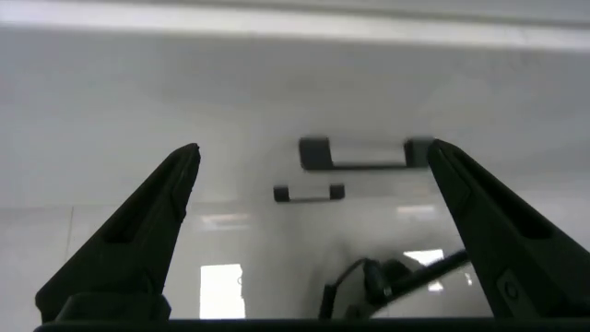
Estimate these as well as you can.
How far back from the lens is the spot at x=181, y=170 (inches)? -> 4.4 in.
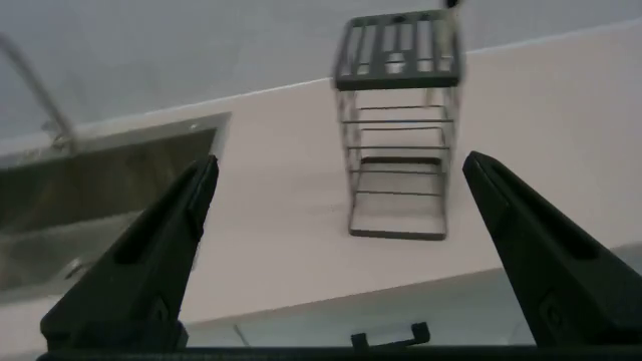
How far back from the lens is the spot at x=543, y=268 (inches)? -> 3.3 in.
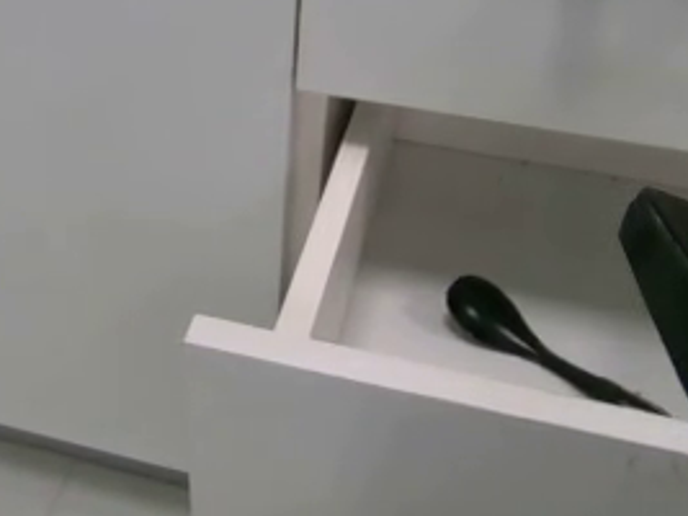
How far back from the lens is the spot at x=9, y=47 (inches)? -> 20.1 in.
